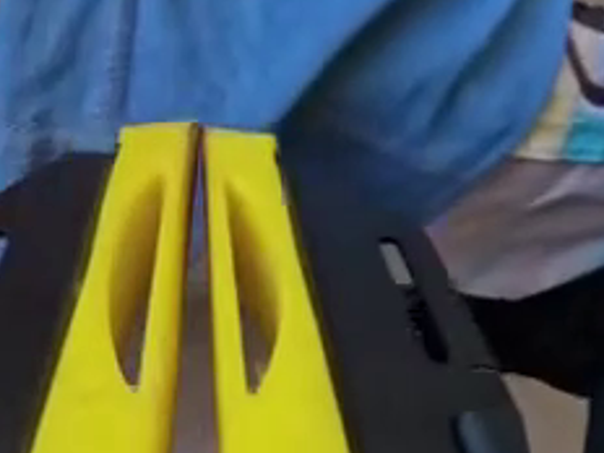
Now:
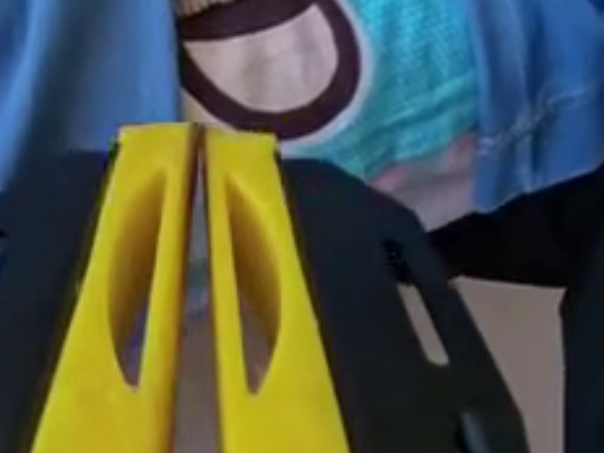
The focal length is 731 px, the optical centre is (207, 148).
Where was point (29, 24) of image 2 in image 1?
out of view
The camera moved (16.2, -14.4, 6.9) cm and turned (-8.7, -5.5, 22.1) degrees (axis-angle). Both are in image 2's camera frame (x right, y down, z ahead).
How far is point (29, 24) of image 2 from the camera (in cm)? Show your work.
Match in image 1: out of view, so can't triangulate
Depth by eye ~ 20.3 cm
